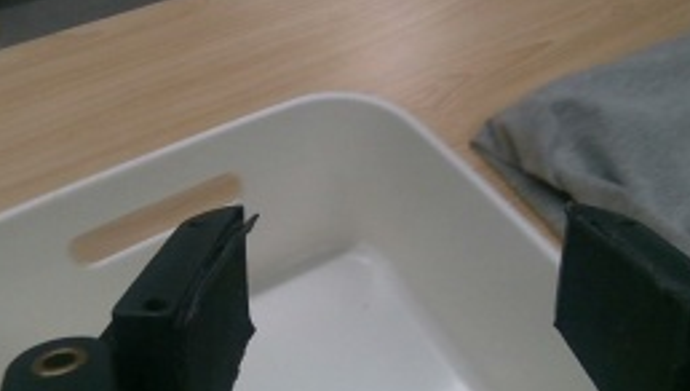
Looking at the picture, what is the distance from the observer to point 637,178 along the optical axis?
28.2cm

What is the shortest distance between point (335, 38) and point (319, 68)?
0.034m

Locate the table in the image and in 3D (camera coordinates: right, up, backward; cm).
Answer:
(46, 95), at (-19.4, 6.5, -37.9)

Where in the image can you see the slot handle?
[153, 218]

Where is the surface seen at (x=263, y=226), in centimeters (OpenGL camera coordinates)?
(-3.7, -1.4, -26.4)

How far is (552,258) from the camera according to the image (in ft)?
0.612

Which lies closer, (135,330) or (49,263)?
(135,330)

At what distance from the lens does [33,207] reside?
0.199 metres

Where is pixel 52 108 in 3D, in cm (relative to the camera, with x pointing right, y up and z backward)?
(-18.7, 5.5, -37.0)

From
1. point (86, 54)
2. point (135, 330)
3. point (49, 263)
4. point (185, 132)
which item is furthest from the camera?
point (86, 54)

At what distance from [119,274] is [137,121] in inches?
6.00

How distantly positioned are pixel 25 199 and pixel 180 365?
301 mm

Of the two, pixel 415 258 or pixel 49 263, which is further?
pixel 415 258

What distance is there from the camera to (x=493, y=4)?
0.441m

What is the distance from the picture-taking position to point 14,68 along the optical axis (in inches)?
15.61

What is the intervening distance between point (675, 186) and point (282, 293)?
0.201 metres

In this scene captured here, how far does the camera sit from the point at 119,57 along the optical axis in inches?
15.85

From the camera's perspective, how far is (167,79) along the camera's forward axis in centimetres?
38.9

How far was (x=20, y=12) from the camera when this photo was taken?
4.832ft
